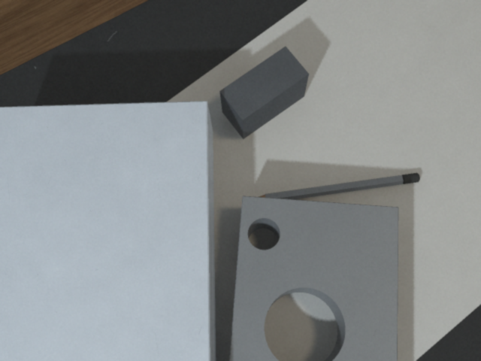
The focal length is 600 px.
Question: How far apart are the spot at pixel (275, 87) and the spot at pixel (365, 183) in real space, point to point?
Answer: Around 10.1 cm

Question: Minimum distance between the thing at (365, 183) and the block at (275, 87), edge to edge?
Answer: Around 4.8 cm

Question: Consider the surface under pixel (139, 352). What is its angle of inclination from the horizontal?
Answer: Around 0°

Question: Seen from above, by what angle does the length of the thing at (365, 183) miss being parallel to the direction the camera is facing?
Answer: Around 86°

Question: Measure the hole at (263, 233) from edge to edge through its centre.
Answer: Around 2.3 cm

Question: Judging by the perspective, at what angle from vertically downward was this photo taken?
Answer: Around 16°

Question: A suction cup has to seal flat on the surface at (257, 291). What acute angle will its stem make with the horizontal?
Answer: Around 90°

